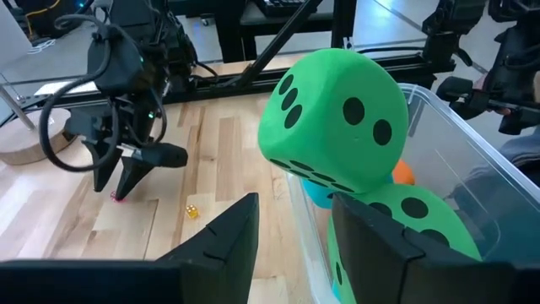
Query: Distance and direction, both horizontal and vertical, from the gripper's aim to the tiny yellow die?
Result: Correction is 12.7 centimetres left and 15.6 centimetres down.
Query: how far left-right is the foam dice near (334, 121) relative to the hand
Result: 2.6 centimetres right.
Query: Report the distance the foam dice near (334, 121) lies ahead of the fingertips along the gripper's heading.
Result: The foam dice near (334, 121) is 5.9 centimetres ahead.
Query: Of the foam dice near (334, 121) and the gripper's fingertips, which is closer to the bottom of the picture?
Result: The gripper's fingertips are nearer the bottom of the picture than the foam dice near (334, 121).
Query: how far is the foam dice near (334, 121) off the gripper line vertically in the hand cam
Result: Jog 2.0 centimetres up.
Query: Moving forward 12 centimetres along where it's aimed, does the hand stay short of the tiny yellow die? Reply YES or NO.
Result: YES
